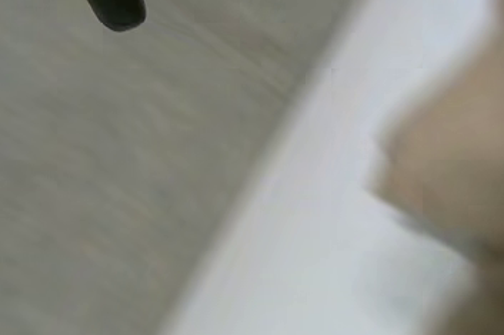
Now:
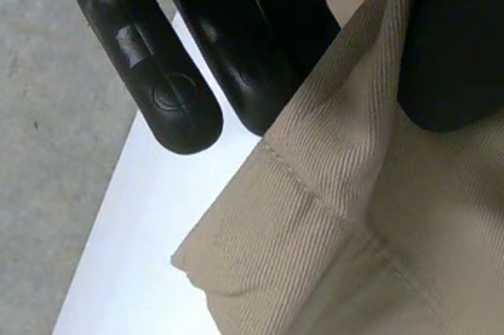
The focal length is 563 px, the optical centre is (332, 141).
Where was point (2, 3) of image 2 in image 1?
[155, 88]
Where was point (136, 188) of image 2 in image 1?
[233, 259]
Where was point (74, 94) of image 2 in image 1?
[195, 169]
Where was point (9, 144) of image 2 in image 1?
[135, 203]
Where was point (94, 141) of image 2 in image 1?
[203, 211]
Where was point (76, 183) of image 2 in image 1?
[181, 244]
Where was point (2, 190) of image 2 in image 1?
[122, 241]
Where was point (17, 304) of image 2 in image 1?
out of view
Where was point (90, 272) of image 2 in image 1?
[179, 327]
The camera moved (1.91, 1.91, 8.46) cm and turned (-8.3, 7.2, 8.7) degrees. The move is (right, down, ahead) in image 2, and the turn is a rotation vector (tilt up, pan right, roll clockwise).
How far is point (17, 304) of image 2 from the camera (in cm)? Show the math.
In image 1: out of view, so can't triangulate
Depth ≈ 64.9 cm
